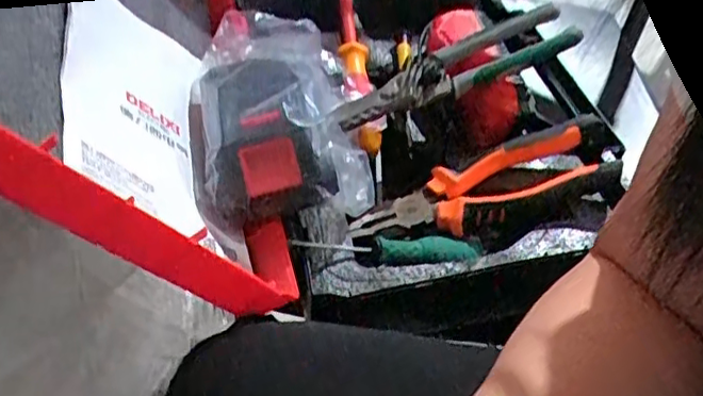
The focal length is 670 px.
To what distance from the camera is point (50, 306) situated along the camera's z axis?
463 mm

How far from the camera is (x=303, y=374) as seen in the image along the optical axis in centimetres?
40.7

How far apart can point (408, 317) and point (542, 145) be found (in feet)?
0.53

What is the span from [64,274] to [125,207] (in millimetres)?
187

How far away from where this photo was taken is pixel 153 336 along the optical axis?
21.46 inches

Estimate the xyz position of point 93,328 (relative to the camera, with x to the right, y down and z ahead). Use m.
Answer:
(-0.189, 0.096, 0.495)

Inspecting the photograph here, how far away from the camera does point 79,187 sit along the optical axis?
0.28 m

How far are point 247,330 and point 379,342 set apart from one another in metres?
0.09

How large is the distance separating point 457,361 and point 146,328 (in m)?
0.25

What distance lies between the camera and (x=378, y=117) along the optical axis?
0.48m

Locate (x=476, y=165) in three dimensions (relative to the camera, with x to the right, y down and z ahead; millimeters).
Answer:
(88, -23, 477)

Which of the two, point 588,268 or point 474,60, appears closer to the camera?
point 588,268

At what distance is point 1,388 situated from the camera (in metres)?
0.48

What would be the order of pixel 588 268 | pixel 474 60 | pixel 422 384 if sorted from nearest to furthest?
pixel 588 268
pixel 422 384
pixel 474 60

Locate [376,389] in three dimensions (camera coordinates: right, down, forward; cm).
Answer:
(1.6, 12.3, 43.4)

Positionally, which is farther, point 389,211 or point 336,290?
point 389,211

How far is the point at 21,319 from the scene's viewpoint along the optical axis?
456mm

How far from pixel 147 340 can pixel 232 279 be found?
210mm

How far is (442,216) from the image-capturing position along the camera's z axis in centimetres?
46.8

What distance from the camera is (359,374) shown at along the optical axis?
0.42m

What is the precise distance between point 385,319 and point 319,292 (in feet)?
0.14

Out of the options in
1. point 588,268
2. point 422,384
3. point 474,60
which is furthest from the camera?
point 474,60

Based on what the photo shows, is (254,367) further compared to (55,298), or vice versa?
(55,298)
